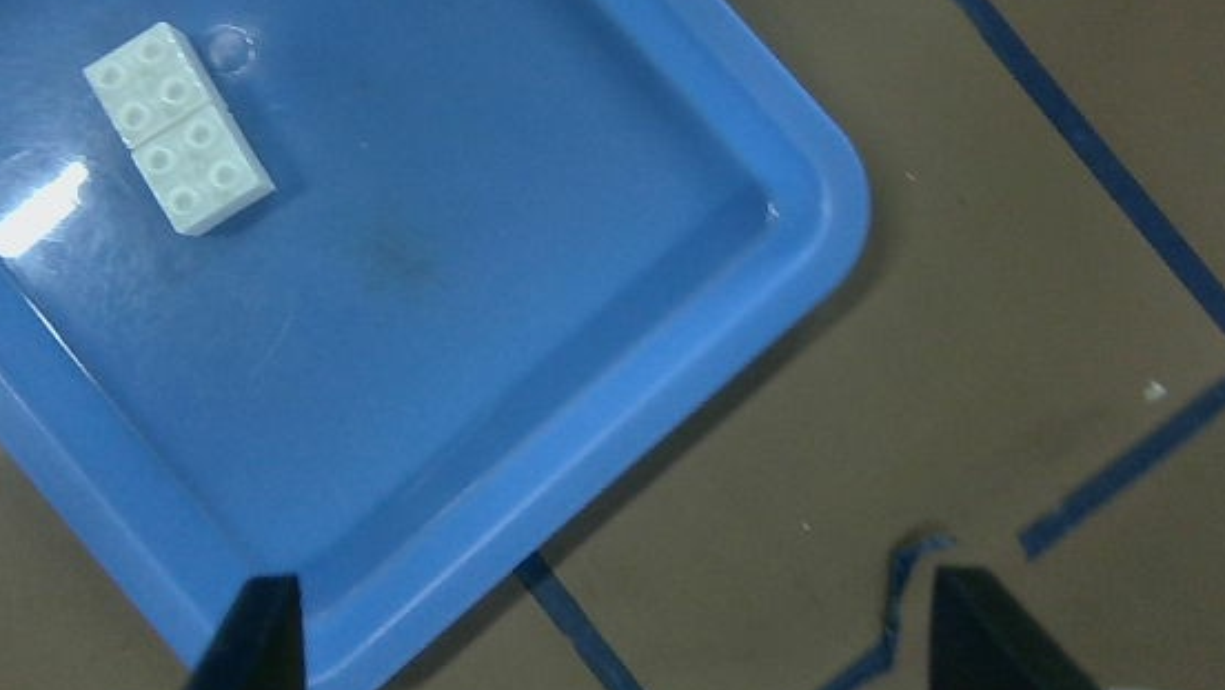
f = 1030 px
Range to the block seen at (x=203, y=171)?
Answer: 14.4 inches.
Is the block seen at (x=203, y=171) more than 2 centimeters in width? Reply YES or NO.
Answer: YES.
